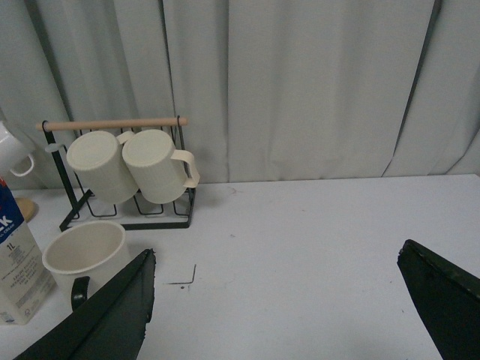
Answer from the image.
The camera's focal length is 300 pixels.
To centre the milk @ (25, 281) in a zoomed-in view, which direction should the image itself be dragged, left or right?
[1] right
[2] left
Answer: [1] right
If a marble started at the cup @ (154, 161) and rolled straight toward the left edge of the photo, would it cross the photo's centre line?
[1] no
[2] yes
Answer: [1] no
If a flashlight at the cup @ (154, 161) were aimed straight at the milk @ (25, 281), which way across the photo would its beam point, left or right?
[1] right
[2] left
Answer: [2] left
